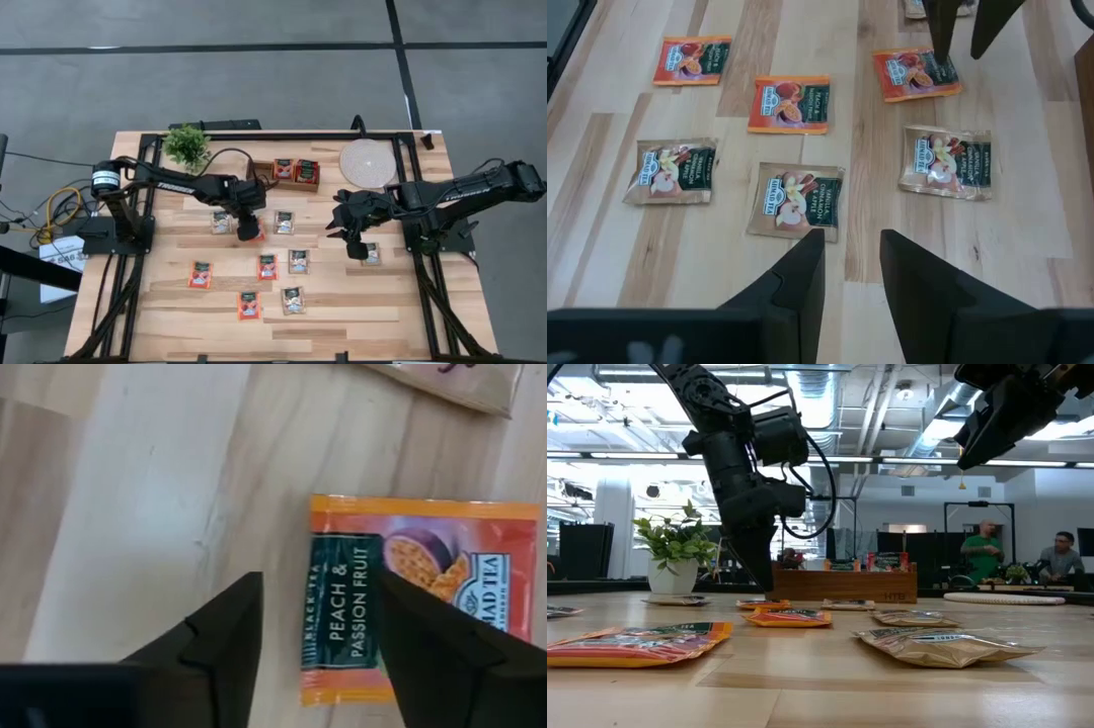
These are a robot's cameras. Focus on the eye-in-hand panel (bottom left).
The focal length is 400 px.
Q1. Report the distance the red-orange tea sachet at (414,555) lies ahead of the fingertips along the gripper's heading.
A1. 18mm

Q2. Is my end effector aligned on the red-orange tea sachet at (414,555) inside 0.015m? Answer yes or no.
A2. no

